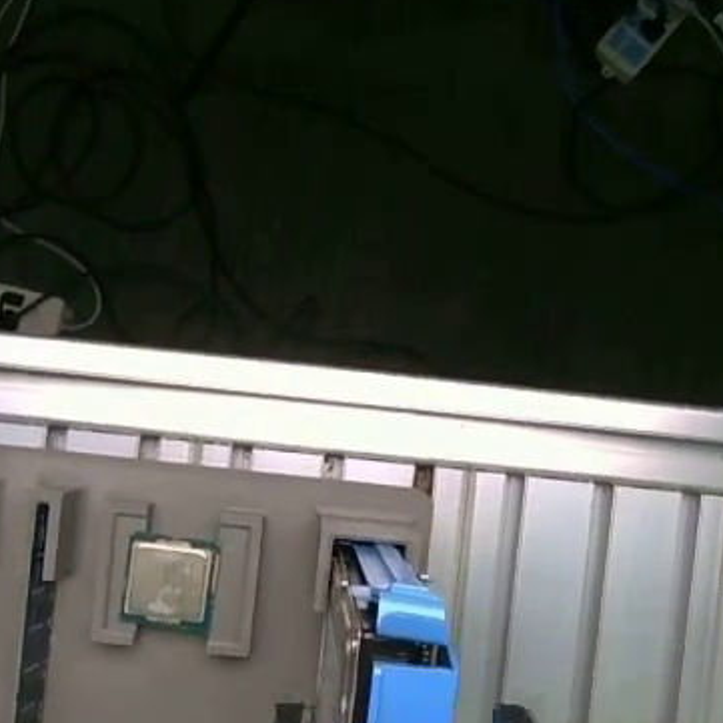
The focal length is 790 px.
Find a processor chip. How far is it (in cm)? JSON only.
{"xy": [167, 583], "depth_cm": 32.2}
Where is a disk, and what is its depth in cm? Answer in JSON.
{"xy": [401, 689], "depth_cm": 18.6}
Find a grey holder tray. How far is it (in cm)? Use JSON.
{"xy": [87, 503], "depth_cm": 32.9}
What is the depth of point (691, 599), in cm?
35.1
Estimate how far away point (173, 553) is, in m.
0.32
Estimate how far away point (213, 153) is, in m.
1.16
